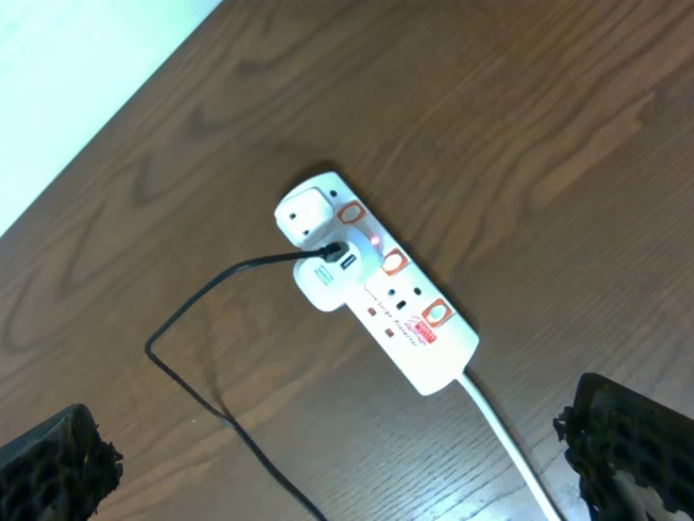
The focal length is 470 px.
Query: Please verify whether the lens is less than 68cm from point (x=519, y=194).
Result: Yes.
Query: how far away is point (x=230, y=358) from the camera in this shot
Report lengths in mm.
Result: ~449mm.
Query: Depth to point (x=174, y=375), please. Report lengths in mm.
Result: ~460mm.
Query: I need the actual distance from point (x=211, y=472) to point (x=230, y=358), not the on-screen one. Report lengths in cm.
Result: ~11.4cm.
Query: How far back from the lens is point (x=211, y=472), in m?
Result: ~0.450m.
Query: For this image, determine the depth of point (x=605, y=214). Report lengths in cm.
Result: ~38.1cm.
